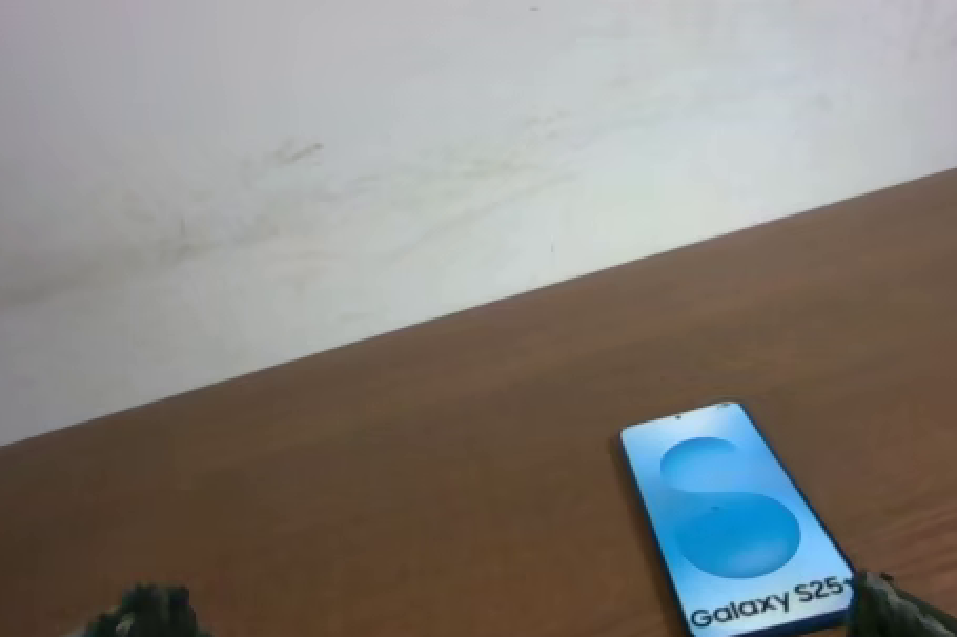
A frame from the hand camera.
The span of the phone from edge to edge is 2.9 in.
